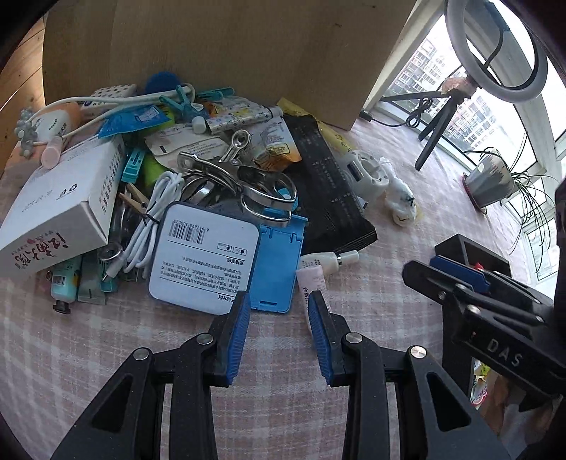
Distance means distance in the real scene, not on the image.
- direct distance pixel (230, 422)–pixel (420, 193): 38.2 centimetres.
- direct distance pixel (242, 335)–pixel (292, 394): 9.6 centimetres.
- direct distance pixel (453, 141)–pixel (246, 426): 76.6 centimetres.
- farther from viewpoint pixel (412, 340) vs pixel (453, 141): Pixel (453, 141).
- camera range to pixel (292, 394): 14.1 centimetres.
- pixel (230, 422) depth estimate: 11.9 centimetres.
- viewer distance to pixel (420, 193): 29.5 centimetres.
